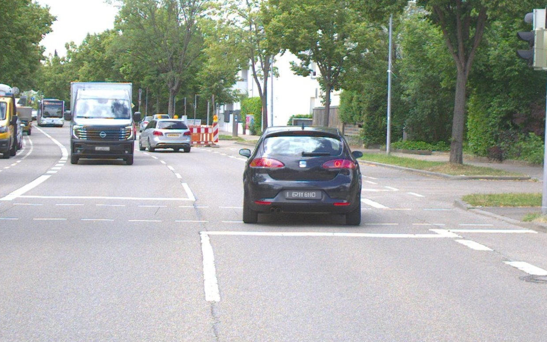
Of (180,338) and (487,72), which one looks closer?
(180,338)

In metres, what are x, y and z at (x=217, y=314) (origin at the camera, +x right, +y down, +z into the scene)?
(-0.45, 1.13, 11.96)

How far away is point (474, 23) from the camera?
44.3m

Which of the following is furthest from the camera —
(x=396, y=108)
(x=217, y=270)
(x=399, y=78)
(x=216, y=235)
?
(x=396, y=108)

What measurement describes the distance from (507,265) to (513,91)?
3565cm

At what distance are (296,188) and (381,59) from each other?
48.3 meters

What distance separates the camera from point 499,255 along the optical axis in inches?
710

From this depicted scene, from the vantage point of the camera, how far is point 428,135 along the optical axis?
67.3 m

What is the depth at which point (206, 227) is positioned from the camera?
21.2 metres

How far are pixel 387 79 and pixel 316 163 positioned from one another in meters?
47.3

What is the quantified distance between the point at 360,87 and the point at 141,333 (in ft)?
196

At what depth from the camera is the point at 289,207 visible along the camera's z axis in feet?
68.5

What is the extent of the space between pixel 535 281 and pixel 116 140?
33754 millimetres

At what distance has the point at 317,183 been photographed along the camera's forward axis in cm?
2091

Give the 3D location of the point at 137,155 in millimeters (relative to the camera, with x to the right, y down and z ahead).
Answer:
(-4370, -491, 48293)

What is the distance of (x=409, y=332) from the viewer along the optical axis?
1123 cm

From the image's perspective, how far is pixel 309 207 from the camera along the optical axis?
20.9 m

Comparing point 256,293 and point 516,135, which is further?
point 516,135

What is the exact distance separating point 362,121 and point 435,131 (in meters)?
10.6

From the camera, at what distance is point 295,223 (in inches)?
887

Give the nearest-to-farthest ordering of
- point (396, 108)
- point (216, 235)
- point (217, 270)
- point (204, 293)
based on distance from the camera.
point (204, 293), point (217, 270), point (216, 235), point (396, 108)

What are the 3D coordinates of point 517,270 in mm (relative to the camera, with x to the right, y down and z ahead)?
(2599, 1051, 16115)
